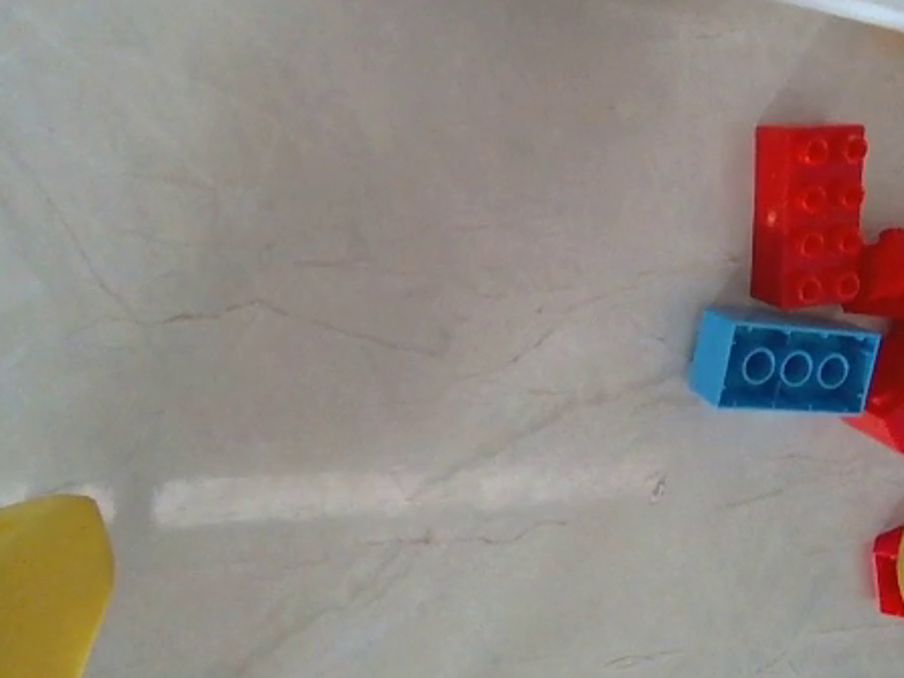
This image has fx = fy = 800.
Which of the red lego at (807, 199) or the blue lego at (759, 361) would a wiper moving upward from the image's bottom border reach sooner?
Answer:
the blue lego
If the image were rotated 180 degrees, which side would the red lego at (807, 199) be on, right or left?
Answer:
left
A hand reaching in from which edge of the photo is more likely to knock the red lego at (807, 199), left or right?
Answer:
right
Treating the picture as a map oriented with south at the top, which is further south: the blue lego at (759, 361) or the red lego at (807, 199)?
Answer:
the red lego
